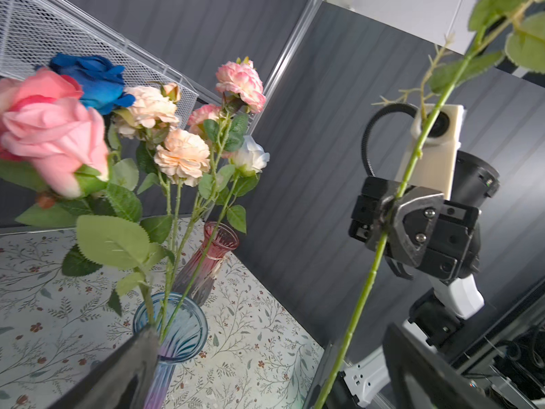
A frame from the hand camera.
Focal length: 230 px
Input: Bucketing x into two bins where bin 0 is the right half, which does the vase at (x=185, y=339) fall in, column 1 or column 0?
A: column 0
B: column 1
Output: B
Input: Sideways bump of the vase with the gripper: leading edge is right or left, camera view?
A: right
B: left
Output: B
Input: A scan reads the image's pixels row by row starting from the top. Which does it reach first, the vase or the white rose at (x=248, y=158)?
A: the white rose
B: the vase
Output: A
